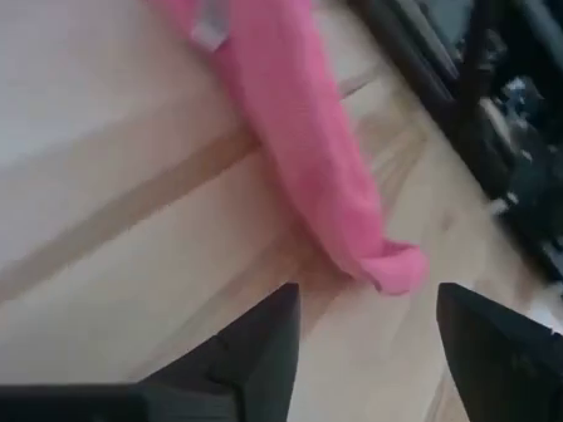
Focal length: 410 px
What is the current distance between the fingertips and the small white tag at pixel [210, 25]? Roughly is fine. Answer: approximately 189 mm
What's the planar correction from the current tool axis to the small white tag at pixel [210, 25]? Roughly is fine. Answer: left: 78 mm; up: 81 mm
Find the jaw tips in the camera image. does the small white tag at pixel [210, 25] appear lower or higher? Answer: higher
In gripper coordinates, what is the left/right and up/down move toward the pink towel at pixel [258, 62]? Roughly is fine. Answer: left: 48 mm; up: 61 mm
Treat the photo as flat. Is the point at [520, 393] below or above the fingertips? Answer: below
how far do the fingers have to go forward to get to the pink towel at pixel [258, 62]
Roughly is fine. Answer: approximately 123 mm
